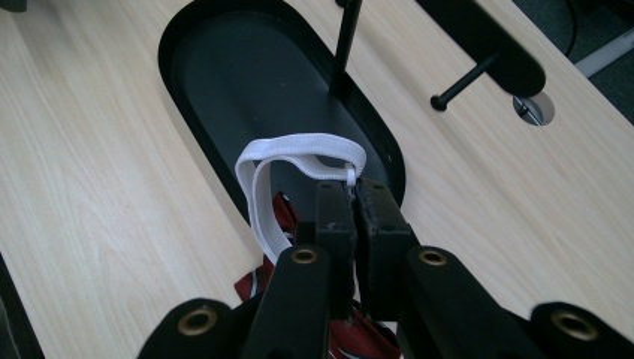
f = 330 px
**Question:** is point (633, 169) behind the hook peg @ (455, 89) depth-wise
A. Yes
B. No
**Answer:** A. Yes

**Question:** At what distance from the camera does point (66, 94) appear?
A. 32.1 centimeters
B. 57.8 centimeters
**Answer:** A. 32.1 centimeters

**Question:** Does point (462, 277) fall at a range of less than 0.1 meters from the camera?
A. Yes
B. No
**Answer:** A. Yes

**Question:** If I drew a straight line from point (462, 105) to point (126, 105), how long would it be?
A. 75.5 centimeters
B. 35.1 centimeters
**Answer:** B. 35.1 centimeters

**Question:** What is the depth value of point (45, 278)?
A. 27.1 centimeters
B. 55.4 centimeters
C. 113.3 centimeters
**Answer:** A. 27.1 centimeters

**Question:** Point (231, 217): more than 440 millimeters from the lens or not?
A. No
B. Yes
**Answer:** A. No

